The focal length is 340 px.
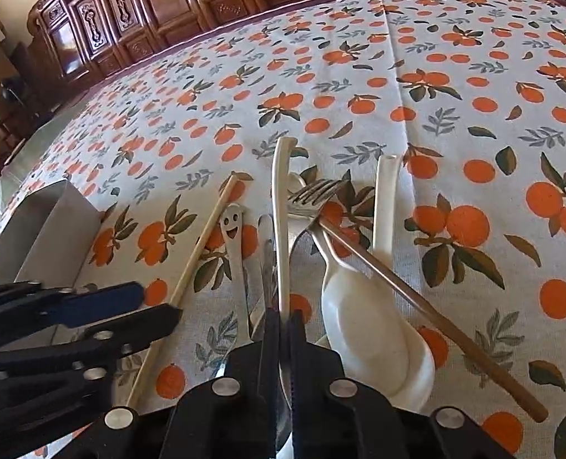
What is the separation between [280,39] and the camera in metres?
0.45

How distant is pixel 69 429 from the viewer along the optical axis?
0.276 ft

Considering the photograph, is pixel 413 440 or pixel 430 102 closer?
pixel 413 440

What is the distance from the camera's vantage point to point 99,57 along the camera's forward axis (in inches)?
54.53

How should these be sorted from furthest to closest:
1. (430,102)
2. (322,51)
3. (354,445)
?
(322,51) > (430,102) > (354,445)

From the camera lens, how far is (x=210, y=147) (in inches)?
12.30

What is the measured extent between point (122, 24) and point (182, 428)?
170.2 centimetres

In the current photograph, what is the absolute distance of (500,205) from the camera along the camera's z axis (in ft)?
0.54

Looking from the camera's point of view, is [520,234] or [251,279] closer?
[520,234]

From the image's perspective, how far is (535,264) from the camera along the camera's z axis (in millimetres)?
138

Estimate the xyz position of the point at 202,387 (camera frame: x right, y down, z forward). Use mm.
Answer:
(-20, 39, 77)

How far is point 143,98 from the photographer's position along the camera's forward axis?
51.0 cm

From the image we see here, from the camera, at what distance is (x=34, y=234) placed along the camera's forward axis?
0.33m

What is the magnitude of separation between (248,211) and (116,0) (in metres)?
1.57

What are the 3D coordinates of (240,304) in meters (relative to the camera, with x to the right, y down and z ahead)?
(-0.024, 0.042, 0.189)

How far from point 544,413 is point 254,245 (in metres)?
0.19

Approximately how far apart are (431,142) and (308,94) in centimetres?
14.2

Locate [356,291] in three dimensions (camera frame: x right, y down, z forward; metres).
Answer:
(0.032, 0.027, 0.145)

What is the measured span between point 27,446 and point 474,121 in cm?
30.5

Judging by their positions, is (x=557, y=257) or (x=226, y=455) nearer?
(x=226, y=455)

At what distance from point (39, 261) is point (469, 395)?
0.30m

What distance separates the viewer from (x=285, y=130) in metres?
0.28

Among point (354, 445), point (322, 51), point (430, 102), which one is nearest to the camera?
point (354, 445)
